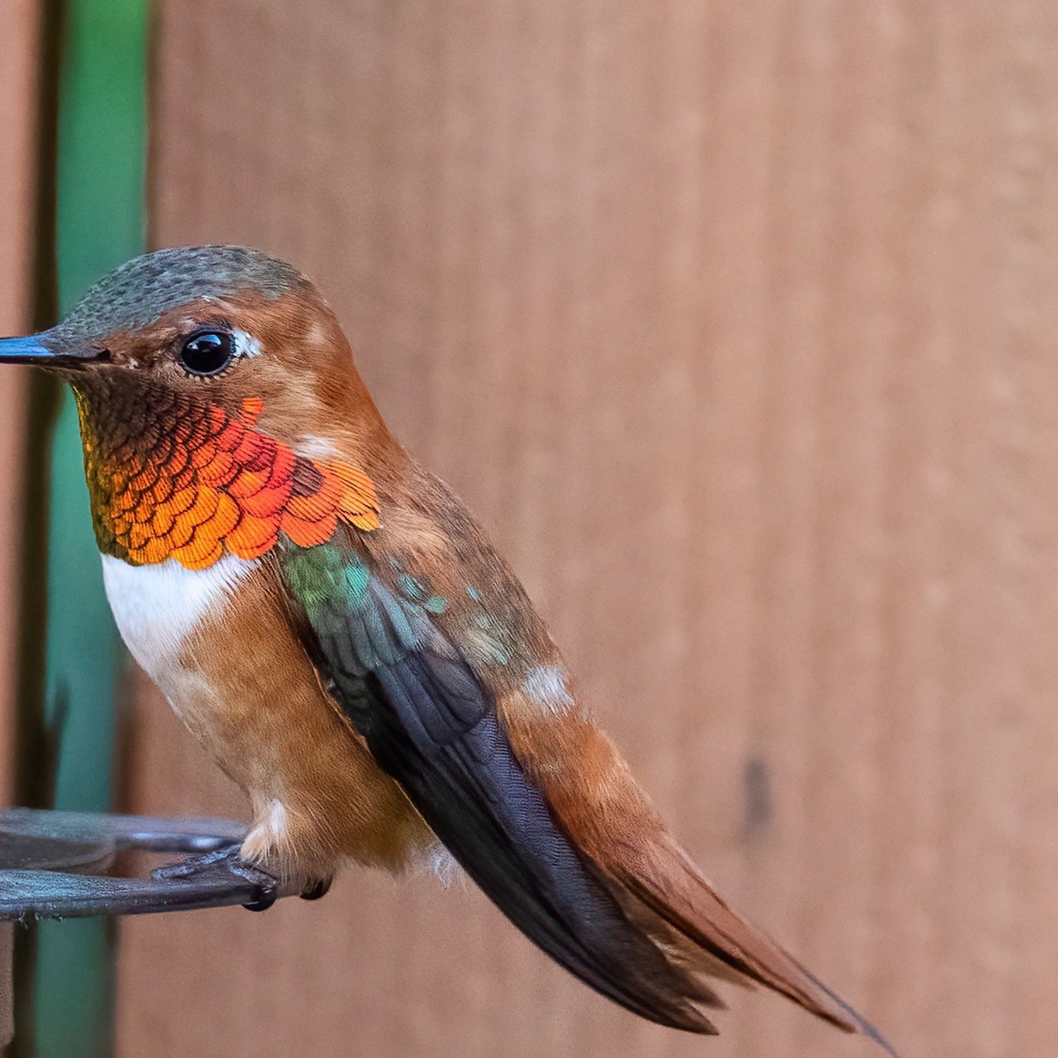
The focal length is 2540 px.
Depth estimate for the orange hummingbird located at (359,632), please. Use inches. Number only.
6.3
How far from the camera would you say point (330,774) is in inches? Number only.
6.6
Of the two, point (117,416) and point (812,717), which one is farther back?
point (812,717)
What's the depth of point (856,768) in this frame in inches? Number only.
8.5
